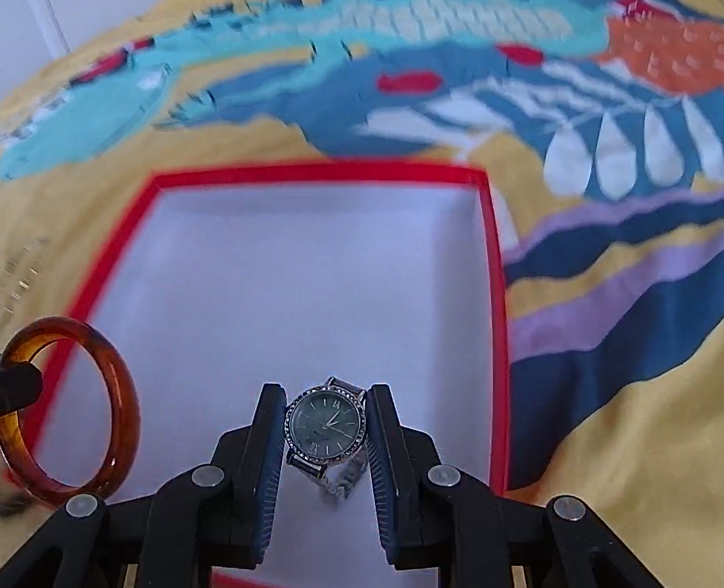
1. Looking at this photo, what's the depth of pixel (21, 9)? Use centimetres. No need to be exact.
about 127cm
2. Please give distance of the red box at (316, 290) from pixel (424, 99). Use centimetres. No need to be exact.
about 21cm
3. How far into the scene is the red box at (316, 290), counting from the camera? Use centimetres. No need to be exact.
about 22cm
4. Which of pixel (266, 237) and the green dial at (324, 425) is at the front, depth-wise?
the green dial at (324, 425)
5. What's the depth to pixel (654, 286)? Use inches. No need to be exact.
about 7in
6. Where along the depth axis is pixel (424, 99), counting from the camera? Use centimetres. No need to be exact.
about 32cm
